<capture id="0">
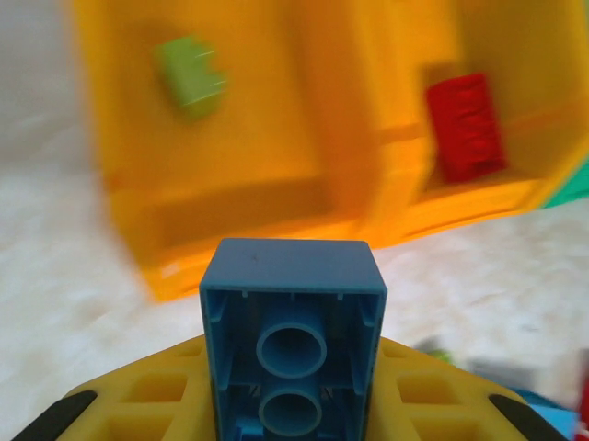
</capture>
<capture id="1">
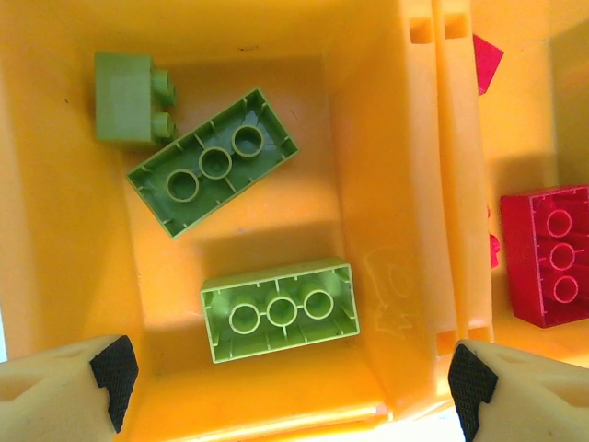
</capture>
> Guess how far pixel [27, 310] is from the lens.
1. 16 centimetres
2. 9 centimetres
2. 9 centimetres
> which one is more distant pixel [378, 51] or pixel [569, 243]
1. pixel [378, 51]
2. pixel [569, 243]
2. pixel [569, 243]
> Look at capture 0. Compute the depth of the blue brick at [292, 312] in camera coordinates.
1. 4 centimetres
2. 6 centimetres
2. 6 centimetres
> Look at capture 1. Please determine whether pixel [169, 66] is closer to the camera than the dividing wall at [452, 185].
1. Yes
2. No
2. No
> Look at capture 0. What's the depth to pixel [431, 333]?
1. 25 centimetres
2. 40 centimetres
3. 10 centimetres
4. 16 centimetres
1. 25 centimetres
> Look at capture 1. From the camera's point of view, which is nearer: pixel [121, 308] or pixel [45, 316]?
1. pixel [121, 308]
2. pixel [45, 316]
2. pixel [45, 316]
